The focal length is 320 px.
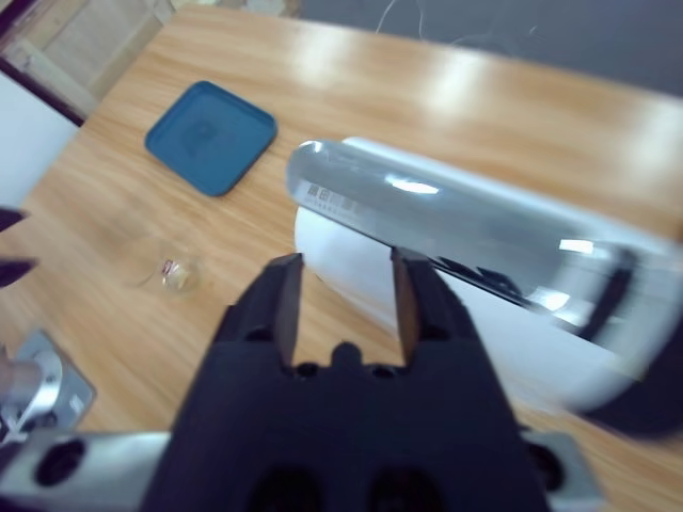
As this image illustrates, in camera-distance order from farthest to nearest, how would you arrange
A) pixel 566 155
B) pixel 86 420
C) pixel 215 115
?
pixel 215 115 → pixel 86 420 → pixel 566 155

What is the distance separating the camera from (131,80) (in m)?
0.662

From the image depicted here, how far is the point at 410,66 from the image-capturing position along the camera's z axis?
486 mm

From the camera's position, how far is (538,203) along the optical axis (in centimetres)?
16.2

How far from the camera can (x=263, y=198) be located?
18.97 inches

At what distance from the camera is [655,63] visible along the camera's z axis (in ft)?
3.938

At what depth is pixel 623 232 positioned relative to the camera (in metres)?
0.148

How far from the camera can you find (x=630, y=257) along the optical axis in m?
0.139

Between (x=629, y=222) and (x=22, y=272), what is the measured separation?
0.590 meters

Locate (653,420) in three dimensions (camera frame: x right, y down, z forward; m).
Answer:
(0.160, 0.079, 0.161)

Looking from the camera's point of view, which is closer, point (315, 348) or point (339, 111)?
point (315, 348)

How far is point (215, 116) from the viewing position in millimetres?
560

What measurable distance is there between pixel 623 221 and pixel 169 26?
92.4 cm

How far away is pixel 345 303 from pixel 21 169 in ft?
2.488

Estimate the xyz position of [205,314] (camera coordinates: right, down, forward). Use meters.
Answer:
(-0.202, 0.061, 0.444)

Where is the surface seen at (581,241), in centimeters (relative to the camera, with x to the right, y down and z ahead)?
(10.7, -1.3, 14.6)

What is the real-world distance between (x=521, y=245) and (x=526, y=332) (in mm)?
41

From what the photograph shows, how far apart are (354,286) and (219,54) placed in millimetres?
642

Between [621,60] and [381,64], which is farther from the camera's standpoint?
[621,60]

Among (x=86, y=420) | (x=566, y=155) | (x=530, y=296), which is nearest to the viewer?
(x=530, y=296)

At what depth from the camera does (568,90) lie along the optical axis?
40.9 cm

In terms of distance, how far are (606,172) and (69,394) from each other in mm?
771
